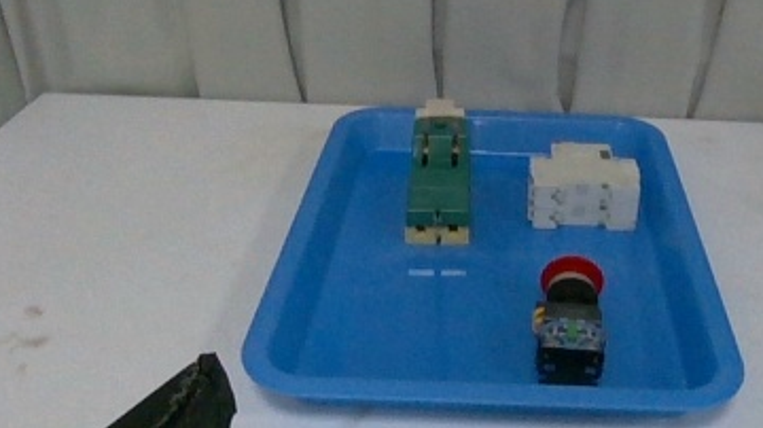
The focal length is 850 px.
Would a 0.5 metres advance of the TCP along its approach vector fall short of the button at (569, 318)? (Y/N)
N.
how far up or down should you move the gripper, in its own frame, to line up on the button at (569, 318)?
Move 0.230 metres down.
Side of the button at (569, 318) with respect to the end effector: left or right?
Should be right.
